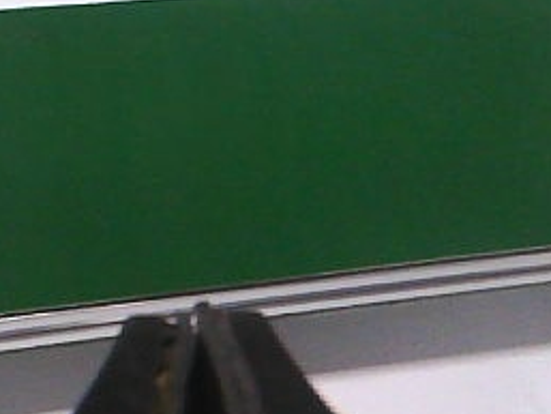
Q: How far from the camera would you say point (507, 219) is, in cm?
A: Point (507, 219) appears at a camera distance of 39.6cm.
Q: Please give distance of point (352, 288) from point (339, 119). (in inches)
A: distance from point (352, 288) to point (339, 119) is roughly 3.0in
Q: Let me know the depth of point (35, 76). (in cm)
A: Seen from the camera, point (35, 76) lies at a depth of 41.2cm.
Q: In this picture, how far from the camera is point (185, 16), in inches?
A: The depth of point (185, 16) is 17.4in.
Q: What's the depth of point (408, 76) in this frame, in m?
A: The distance from the camera to point (408, 76) is 0.436m.
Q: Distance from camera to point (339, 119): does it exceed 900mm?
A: no
